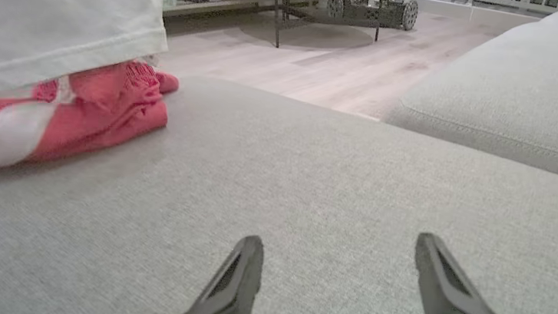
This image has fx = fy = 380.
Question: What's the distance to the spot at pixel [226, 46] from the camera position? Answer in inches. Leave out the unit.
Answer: 90.2

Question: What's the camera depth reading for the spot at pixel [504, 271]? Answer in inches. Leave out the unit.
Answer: 7.3

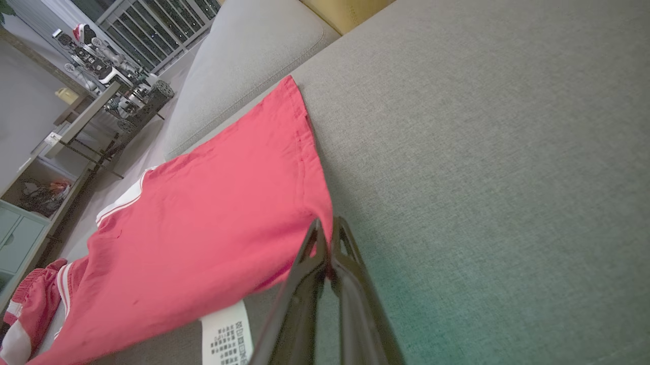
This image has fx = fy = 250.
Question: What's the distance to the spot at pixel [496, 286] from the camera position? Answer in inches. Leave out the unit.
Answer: 5.2

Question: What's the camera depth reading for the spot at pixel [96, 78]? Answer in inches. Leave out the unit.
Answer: 91.7

